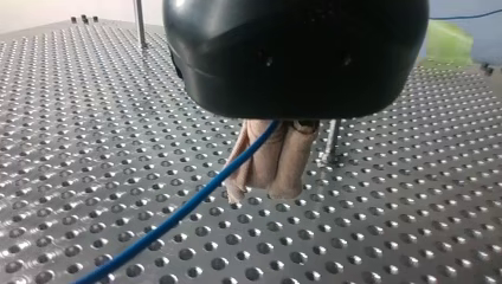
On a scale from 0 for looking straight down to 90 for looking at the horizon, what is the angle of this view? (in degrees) 61 deg
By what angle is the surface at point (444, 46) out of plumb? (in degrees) 25 deg
